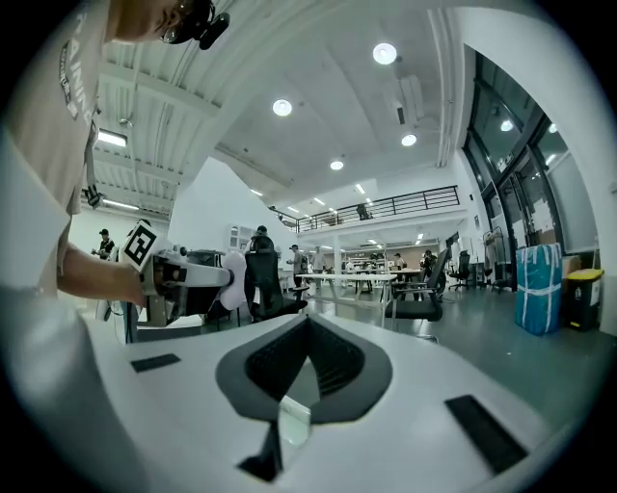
Seen from the camera, point (323,117) lies at a depth of 4.02 m.
Point (436,199) appears at a camera distance of 4.38 m.
Taking depth into account, point (189,223) and point (293,158) are 5.19 m apart.
The z-distance from the camera to point (440,205) is 4.27 m.
